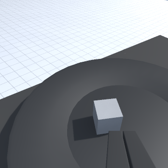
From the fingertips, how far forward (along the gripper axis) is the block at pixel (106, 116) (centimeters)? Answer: 6.5
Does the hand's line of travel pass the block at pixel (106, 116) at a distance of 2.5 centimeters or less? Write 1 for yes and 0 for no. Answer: 1
